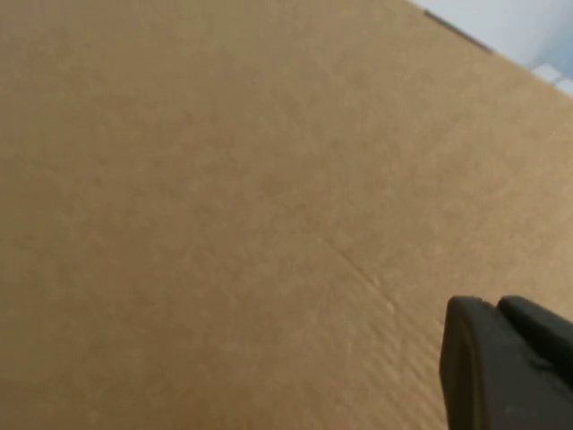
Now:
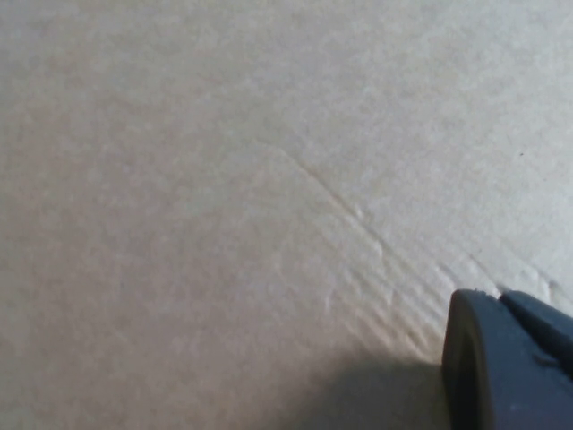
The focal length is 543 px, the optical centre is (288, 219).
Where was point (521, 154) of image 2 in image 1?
[511, 237]
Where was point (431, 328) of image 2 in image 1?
[430, 367]
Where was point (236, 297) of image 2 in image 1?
[283, 341]
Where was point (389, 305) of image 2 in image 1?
[398, 349]
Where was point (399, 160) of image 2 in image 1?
[409, 243]
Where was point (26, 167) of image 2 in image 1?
[144, 253]
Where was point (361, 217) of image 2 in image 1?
[378, 284]
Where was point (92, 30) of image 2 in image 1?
[189, 161]
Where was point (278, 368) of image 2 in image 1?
[312, 391]
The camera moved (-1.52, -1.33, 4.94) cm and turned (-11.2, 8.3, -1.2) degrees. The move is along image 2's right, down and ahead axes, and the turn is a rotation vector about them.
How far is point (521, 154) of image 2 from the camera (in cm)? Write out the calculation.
In image 1: (511, 237)
Lens distortion: small
Without the rotation = (511, 237) rotated by (11.2, -8.3, 1.2) degrees = (426, 135)
Shift in x = 426 - 521 = -95 px
Pixels from centre = 426 - 288 = 138 px
Depth = (focal length * move right - pixels from centre * move ahead) / shift = (543 * (-1.52) - 138 * 4.94) / (-95) = (-825.36 - 681.72) / (-95) = -1507.08 / (-95) = 15.9 cm
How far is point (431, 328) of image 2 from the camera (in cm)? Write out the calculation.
In image 1: (430, 367)
Lens distortion: small
Without the rotation = (430, 367) rotated by (11.2, -8.3, 1.2) degrees = (343, 257)
Shift in x = 343 - 431 = -88 px
Pixels from centre = 343 - 288 = 55 px
Depth = (focal length * move right - pixels from centre * move ahead) / shift = (543 * (-1.52) - 55 * 4.94) / (-88) = (-825.36 - 271.7) / (-88) = -1097.06 / (-88) = 12.5 cm
